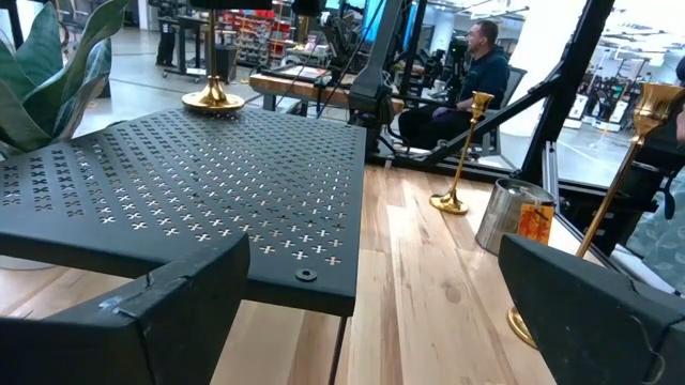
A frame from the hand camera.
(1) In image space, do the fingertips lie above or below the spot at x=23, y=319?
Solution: above
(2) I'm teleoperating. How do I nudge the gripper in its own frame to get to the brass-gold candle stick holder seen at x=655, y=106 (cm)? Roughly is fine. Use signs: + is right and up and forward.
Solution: [27, 3, 22]
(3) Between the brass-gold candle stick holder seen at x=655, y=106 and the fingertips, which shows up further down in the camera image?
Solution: the fingertips
